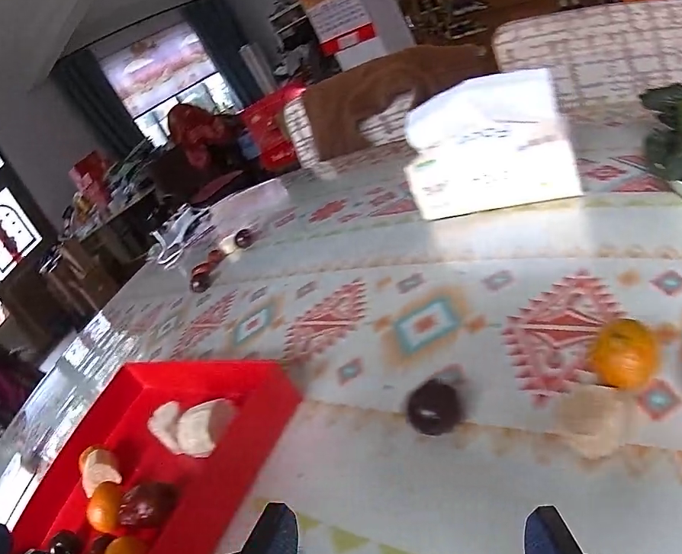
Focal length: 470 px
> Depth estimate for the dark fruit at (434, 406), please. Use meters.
~0.207m.
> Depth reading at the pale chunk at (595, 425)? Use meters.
~0.157m.
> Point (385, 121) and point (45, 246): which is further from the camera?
Point (45, 246).
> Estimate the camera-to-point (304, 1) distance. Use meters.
~2.428m.
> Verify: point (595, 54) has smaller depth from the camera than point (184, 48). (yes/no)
Yes.
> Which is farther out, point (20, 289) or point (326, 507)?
Point (20, 289).
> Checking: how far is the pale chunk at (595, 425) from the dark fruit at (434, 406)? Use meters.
~0.075m.
